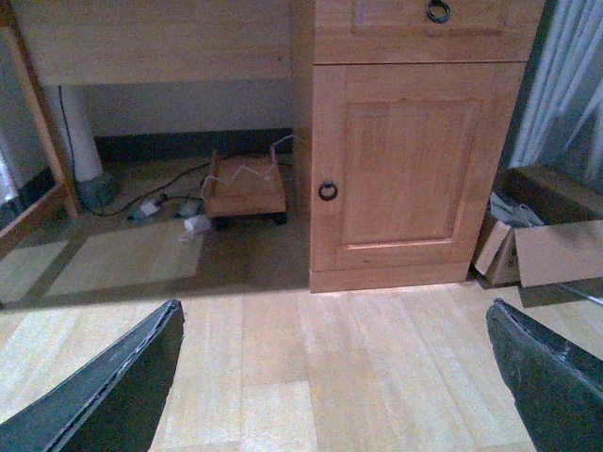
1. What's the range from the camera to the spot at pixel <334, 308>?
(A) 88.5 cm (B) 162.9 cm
A
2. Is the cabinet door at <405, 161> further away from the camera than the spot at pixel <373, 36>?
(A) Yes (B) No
A
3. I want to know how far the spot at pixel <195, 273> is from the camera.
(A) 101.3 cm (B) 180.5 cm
A
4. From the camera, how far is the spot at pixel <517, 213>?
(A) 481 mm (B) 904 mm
B
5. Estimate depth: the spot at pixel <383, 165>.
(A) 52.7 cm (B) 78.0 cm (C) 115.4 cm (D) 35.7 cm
B
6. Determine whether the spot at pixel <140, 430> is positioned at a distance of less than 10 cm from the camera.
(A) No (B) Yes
B
